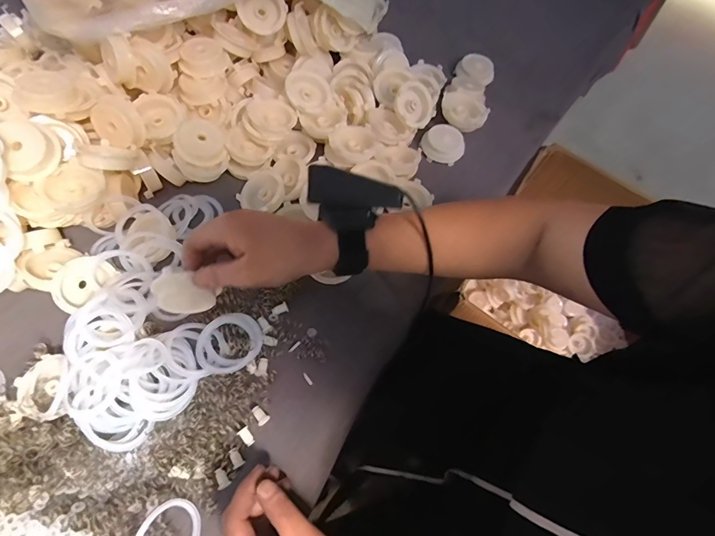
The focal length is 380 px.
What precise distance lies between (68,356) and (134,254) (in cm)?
10.2

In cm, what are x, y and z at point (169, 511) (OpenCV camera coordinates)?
(-15.3, 20.0, 31.3)

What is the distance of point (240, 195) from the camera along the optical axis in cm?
42.7

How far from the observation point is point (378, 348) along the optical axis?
38.4 cm

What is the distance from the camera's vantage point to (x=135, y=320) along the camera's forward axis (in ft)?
1.139

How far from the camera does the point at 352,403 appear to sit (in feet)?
1.191

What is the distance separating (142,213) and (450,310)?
54.6 cm

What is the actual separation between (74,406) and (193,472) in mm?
109

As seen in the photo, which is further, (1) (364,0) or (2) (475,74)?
(2) (475,74)

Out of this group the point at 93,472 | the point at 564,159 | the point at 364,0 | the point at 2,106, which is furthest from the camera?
the point at 564,159

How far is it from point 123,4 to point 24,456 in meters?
0.415

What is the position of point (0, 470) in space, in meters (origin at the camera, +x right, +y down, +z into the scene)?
(-0.277, 0.157, 0.297)

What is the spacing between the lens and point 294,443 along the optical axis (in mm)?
338

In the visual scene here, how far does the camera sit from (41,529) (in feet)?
0.946

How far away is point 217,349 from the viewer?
0.354 m

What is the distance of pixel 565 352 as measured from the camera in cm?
84.7

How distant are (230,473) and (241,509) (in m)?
0.057

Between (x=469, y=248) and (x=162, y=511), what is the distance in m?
0.330

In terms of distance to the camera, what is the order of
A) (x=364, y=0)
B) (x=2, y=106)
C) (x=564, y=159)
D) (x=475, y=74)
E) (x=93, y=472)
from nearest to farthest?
(x=93, y=472)
(x=2, y=106)
(x=364, y=0)
(x=475, y=74)
(x=564, y=159)

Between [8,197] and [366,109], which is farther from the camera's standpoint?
[366,109]

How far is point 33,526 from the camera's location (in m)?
0.288

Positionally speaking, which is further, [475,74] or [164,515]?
[475,74]

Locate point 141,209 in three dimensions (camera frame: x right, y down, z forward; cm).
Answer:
(-21.9, -5.9, 38.9)
